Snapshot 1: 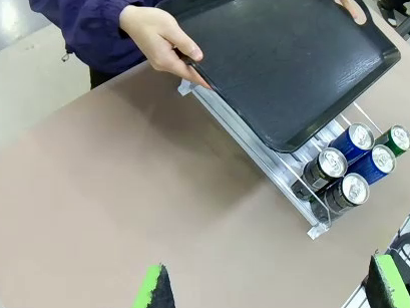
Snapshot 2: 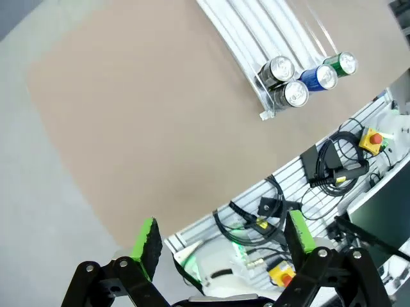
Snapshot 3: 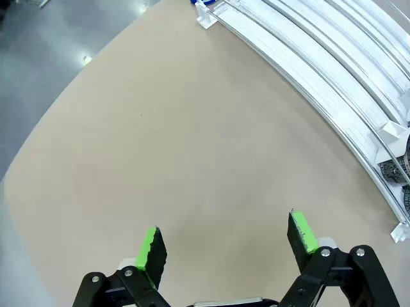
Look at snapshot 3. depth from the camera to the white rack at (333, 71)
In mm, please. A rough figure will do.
228 millimeters.
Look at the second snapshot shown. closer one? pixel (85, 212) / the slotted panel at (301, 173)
The slotted panel at (301, 173).
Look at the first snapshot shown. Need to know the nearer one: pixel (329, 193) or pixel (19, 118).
Pixel (329, 193).
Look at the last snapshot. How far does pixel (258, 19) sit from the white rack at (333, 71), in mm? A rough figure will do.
114 millimeters.
